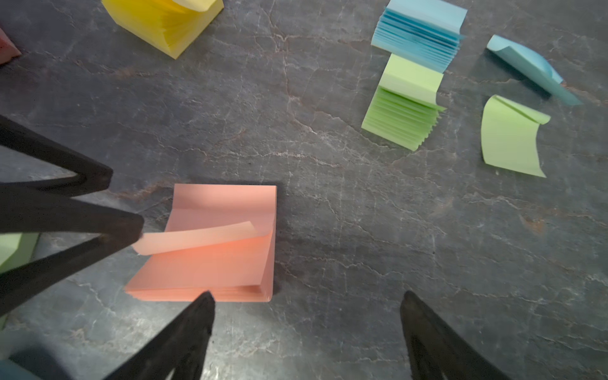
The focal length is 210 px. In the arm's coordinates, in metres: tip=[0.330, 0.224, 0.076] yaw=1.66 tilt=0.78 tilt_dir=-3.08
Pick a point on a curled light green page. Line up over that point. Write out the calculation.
Curled light green page: pixel (509, 122)
Spot straight below the gripper: (304, 287)
Offset right in the image ≈ 0.189 m
Offset up in the image ≈ 0.133 m
Image right, in the arm's axes = (cos(yaw), sin(yaw)) = (cos(1.66), sin(1.66)) = (-0.089, 0.996)
Image up, in the arm's axes = (-sin(yaw), cos(yaw)) = (-0.996, -0.089)
Move = offset right * image right + offset up * image up = 0.189 * (-0.089, 0.996) + 0.133 * (-0.996, -0.089) = (-0.149, 0.176) m
Target = tip + move = (0.330, 0.224) + (-0.149, 0.176) = (0.181, 0.400) m
Distance to move = sqrt((-0.149)^2 + 0.176^2) = 0.231 m
Lined up to begin with (within 0.02 m)? 0.231 >= 0.02, so no
